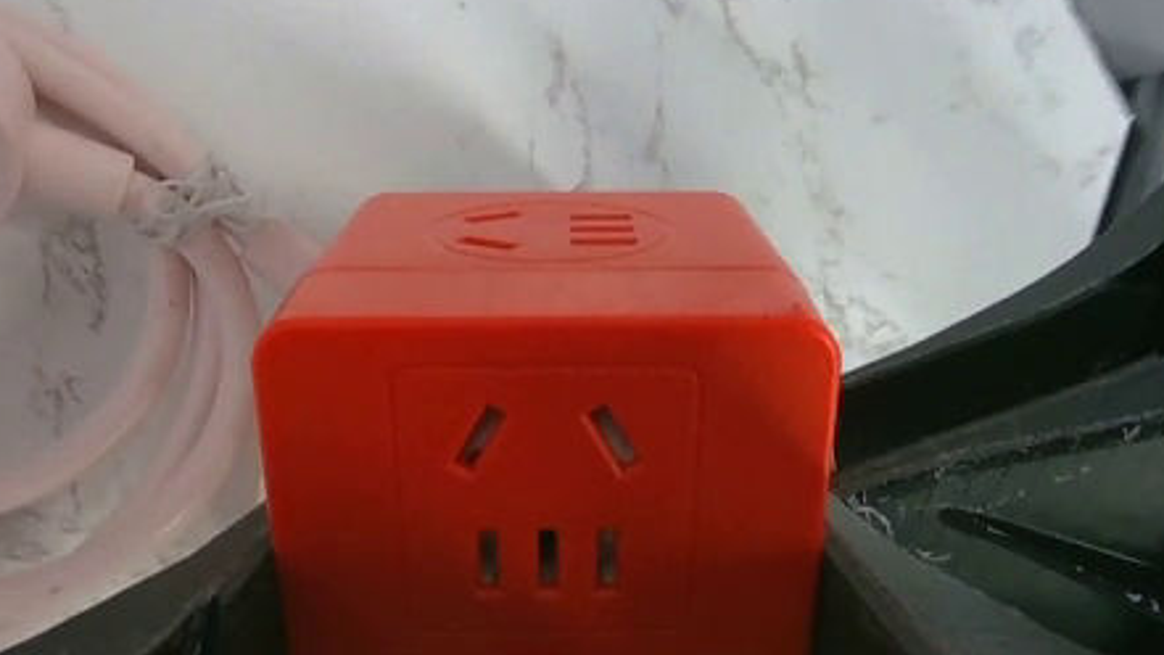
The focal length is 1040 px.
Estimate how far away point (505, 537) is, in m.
0.108
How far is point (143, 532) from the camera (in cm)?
18.7
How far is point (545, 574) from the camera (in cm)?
11.0
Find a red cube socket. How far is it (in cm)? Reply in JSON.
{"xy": [552, 408], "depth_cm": 10.3}
